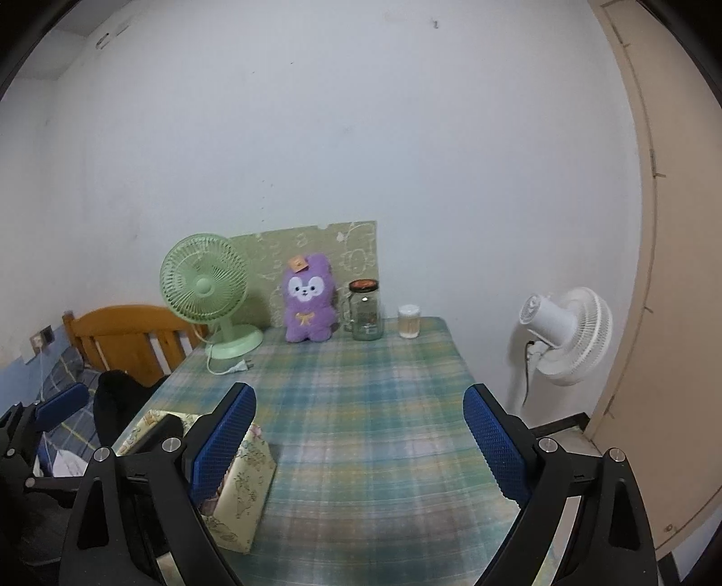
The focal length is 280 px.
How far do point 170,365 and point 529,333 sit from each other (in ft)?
4.216

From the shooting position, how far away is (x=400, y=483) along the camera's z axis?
0.315 m

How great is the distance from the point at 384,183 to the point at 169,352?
0.901 m

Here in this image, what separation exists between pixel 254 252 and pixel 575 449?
1.587 meters

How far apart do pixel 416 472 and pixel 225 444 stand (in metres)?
0.328

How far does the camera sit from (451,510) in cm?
26.2

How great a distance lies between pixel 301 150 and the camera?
0.621 meters

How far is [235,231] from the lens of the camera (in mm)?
700

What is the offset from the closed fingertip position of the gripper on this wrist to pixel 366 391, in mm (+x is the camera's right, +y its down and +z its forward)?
(14, 115, 381)

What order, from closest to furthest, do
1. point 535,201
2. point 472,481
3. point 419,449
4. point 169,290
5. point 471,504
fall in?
1. point 471,504
2. point 472,481
3. point 419,449
4. point 169,290
5. point 535,201

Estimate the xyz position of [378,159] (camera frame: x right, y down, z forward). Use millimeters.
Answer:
(50, -385, 633)

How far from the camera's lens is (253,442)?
0.296 metres

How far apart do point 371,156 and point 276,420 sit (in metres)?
0.637

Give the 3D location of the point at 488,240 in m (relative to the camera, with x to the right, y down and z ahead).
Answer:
(0.366, -0.198, 0.707)

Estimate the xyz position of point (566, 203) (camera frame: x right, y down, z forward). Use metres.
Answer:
(0.657, -0.340, 0.647)

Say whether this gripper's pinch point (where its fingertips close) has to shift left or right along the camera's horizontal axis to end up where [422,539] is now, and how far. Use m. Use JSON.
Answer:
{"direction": "right", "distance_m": 0.072}

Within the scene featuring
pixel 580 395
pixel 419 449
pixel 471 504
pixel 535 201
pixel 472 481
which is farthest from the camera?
pixel 580 395

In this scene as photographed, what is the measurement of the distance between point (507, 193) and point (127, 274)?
1.260 meters

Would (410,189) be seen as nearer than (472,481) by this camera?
No

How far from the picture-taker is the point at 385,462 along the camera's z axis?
352 millimetres

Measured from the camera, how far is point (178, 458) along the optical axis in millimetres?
63

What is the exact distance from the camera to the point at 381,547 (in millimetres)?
228

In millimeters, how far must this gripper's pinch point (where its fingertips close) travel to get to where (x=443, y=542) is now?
263

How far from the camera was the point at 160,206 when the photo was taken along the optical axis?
65.6 centimetres

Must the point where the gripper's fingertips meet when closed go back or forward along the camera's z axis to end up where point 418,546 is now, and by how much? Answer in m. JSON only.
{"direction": "forward", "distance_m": 0.094}

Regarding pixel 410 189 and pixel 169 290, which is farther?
pixel 410 189

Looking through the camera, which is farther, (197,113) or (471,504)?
(197,113)
